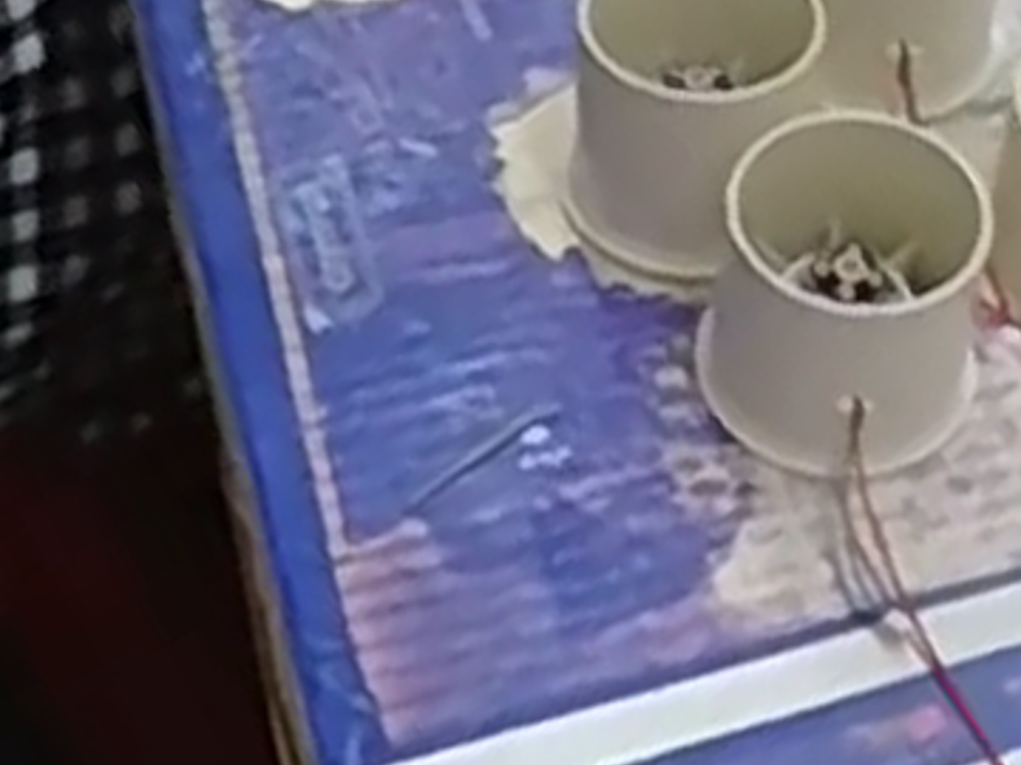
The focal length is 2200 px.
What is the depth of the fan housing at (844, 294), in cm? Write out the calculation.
Endpoints: (834, 109), (834, 478)
Physical span ≈ 7.4 cm
Apparent span = 478 - 109 = 369 px
Distance = focal length * physical span / apparent span = 2200 * 7.4 / 369 = 44.1 cm
